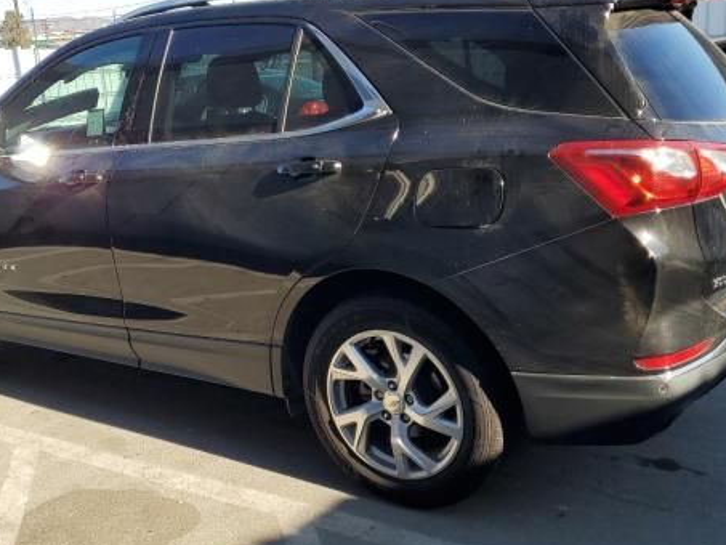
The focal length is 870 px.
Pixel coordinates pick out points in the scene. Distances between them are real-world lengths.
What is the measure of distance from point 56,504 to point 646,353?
227cm

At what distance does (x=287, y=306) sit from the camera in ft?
10.7

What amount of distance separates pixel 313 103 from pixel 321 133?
15cm

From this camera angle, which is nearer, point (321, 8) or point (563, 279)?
point (563, 279)

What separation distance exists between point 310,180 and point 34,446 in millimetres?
1883

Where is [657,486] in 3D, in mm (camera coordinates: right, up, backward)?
(1105, -801, -3364)

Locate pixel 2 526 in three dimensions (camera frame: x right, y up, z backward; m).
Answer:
(-1.35, -0.95, -3.25)

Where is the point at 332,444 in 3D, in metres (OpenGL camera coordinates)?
(-0.12, -0.65, -3.34)

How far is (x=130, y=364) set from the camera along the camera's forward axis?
12.9ft

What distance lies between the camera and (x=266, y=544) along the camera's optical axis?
3.07 meters

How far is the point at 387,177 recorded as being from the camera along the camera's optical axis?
9.69ft

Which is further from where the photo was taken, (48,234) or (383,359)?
(48,234)

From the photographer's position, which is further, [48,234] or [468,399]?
[48,234]

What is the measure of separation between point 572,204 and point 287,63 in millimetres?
1266

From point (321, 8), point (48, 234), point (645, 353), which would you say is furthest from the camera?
point (48, 234)

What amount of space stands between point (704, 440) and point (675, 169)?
152 cm

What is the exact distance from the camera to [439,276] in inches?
113

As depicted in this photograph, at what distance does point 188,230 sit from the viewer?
344 cm

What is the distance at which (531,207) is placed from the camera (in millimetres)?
2722

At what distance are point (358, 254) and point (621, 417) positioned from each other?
1.00 meters

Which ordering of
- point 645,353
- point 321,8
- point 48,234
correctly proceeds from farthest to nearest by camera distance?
point 48,234
point 321,8
point 645,353

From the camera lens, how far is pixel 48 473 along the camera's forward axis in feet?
12.0

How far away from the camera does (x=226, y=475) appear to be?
3581 mm
